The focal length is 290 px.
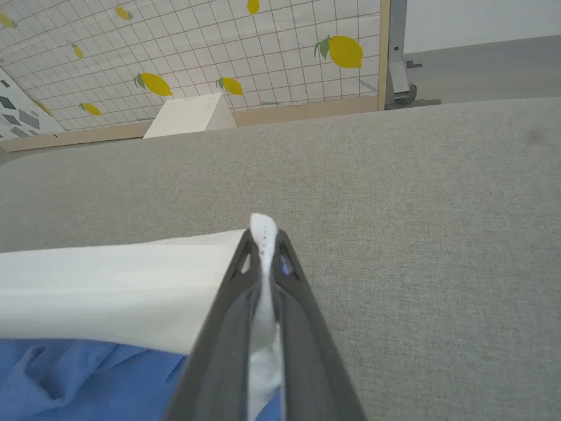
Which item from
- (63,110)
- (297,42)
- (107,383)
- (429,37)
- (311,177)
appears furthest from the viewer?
(63,110)

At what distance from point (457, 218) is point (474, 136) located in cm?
10.8

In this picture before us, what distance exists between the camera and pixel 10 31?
793 mm

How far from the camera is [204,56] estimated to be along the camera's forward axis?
0.797 m

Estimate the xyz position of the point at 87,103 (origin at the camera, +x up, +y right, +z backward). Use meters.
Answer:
(0.400, -0.720, -1.007)

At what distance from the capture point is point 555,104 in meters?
0.311

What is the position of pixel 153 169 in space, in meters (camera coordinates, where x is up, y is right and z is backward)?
(0.054, -0.170, -0.373)

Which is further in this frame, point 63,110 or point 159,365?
point 63,110

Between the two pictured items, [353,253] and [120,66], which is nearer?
[353,253]

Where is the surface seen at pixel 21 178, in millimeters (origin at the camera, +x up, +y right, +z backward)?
(56, -454, -460)

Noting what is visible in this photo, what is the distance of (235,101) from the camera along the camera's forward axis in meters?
0.907

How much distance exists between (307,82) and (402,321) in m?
0.753

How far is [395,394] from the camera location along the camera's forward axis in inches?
7.16

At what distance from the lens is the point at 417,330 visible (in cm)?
20.0

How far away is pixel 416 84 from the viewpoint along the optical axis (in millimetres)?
895

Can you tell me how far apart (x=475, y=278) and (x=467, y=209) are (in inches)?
2.38

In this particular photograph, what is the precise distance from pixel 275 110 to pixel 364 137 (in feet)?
2.090

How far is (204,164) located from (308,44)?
55.1 centimetres

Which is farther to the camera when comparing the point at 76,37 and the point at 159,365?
the point at 76,37

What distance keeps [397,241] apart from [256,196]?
13.8 cm

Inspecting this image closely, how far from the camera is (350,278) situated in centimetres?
23.0

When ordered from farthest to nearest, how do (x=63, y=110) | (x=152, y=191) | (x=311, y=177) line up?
(x=63, y=110) → (x=152, y=191) → (x=311, y=177)

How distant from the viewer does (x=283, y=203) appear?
287mm
